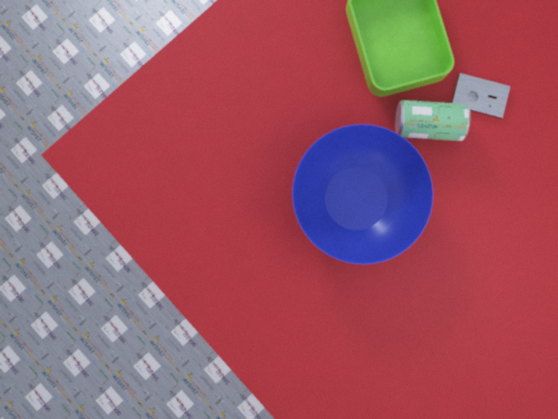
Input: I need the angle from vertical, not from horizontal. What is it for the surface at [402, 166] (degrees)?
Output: 41°.
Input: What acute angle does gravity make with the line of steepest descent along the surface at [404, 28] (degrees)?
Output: 90°.
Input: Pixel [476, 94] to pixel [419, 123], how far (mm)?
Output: 149 mm.
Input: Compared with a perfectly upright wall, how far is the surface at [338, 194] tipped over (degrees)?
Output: 90°.
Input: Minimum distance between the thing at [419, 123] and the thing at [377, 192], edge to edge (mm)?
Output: 28 mm.
